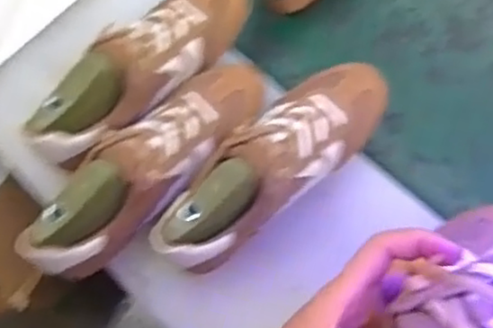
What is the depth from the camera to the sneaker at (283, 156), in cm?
60.5
